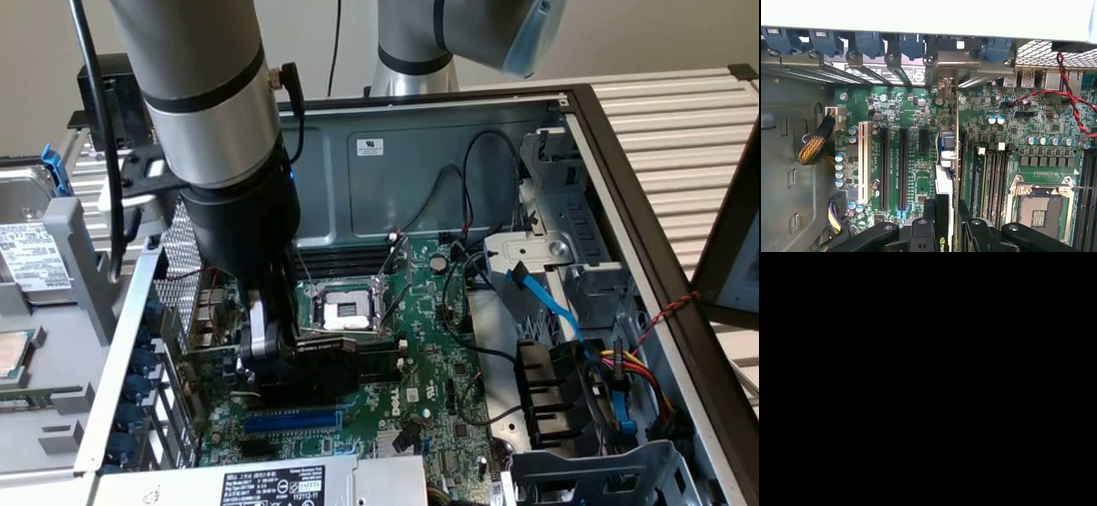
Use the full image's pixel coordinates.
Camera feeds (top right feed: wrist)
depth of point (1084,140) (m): 0.224
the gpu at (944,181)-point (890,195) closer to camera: gpu at (944,181)
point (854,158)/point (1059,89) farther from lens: point (854,158)
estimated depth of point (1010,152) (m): 0.210
